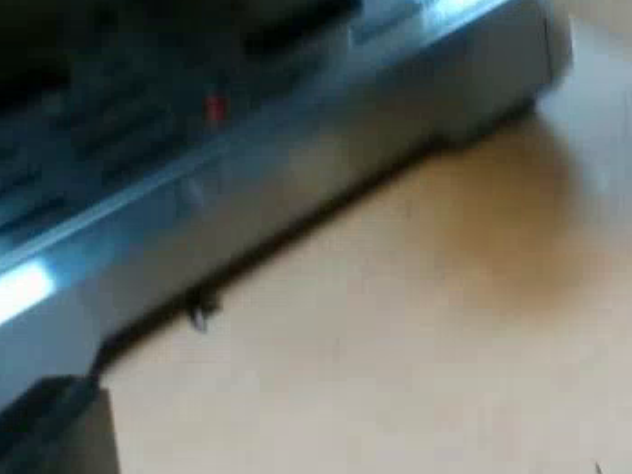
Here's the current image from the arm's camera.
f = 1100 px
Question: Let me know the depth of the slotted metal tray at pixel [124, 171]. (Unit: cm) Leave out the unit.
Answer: 36.3

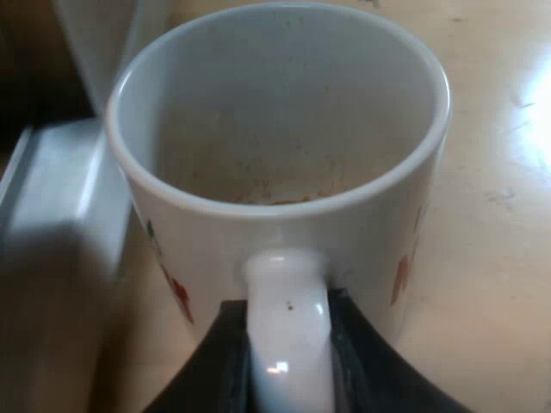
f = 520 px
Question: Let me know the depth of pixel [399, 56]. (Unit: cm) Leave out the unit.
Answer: 15.2

